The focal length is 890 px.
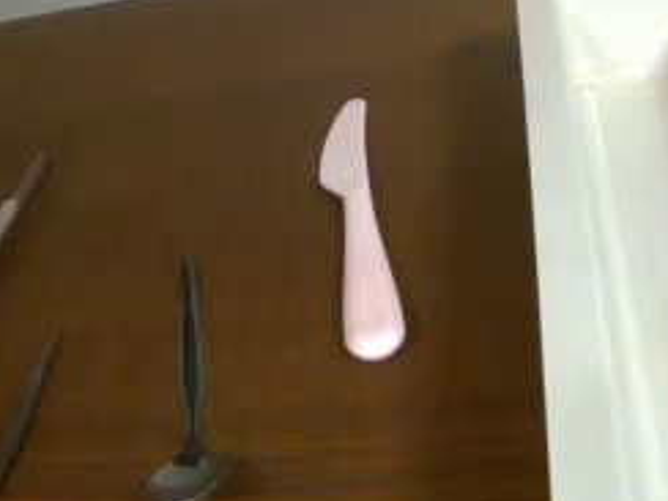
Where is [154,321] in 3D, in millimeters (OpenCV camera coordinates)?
(-72, 28, 357)

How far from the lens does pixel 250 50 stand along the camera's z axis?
1.675ft

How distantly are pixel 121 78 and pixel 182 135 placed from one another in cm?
9.3

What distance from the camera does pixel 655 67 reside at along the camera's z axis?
39.1cm

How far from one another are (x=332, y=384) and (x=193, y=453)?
0.170ft

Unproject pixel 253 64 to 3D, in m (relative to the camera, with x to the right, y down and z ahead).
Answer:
(-0.046, -0.106, 0.498)

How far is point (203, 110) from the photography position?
0.471m

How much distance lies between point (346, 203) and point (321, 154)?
47 millimetres

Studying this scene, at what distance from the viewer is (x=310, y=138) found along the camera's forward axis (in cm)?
42.9

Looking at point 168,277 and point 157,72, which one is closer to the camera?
point 168,277

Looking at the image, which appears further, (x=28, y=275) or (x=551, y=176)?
(x=28, y=275)

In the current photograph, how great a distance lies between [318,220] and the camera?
380 millimetres

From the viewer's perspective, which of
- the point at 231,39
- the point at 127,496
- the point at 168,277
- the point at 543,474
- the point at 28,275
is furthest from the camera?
the point at 231,39

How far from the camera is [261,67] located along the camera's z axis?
19.39 inches

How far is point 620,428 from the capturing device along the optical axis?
0.213 meters

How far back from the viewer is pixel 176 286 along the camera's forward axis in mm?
370

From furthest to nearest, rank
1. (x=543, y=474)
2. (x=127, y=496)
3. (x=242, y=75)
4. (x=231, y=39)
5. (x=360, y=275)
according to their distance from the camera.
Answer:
(x=231, y=39) → (x=242, y=75) → (x=360, y=275) → (x=127, y=496) → (x=543, y=474)

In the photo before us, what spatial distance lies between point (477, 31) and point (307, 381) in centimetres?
23.6

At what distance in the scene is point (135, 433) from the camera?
1.037 feet

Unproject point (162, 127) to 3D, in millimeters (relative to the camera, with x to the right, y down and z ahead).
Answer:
(-92, -66, 468)

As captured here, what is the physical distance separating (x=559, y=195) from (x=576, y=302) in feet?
0.147

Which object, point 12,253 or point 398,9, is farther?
point 398,9

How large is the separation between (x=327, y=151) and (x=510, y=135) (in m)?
0.083
